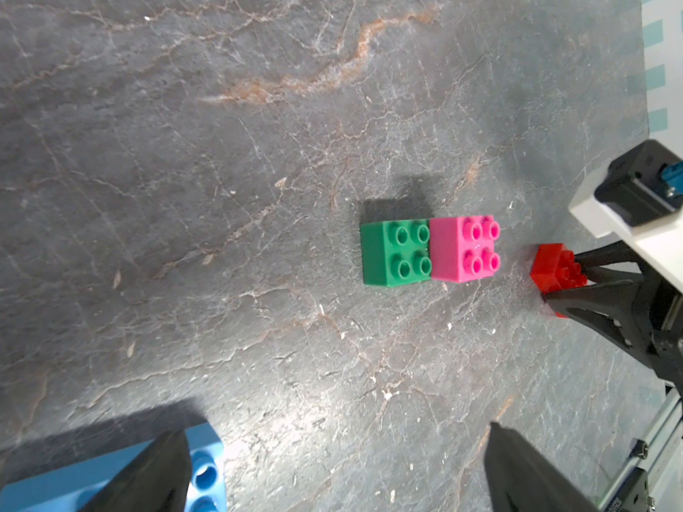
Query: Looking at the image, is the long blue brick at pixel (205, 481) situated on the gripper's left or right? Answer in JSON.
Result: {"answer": "left"}
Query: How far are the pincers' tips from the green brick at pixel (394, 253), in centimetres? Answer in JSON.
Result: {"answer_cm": 10.5}
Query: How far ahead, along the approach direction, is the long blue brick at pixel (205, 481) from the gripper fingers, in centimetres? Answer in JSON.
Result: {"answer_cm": 1.5}
